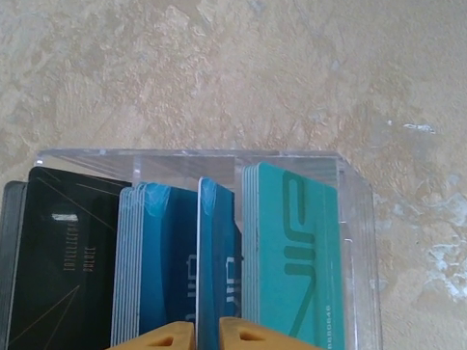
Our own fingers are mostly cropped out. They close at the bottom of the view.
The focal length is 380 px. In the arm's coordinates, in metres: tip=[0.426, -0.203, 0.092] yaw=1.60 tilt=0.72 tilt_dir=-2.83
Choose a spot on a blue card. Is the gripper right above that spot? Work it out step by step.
Blue card: pixel (222, 248)
Spot straight below the gripper: (205, 333)
Offset right in the picture ≈ 0.003 m
Offset up in the picture ≈ 0.023 m
Picture right, in the arm's axes = (cos(yaw), sin(yaw)) = (cos(1.60), sin(1.60)) = (-0.029, 1.000)
Picture up, in the arm's axes = (-sin(yaw), cos(yaw)) = (-1.000, -0.029)
Move = offset right × picture right + offset up × picture up = 0.003 × (-0.029, 1.000) + 0.023 × (-1.000, -0.029) = (-0.023, 0.002) m
Target = tip + move = (0.426, -0.203) + (-0.023, 0.002) = (0.403, -0.201) m
Length of the move = √((-0.023)² + 0.002²) = 0.023 m
Lined up (within 0.02 m)? 0.023 ≥ 0.02, so no
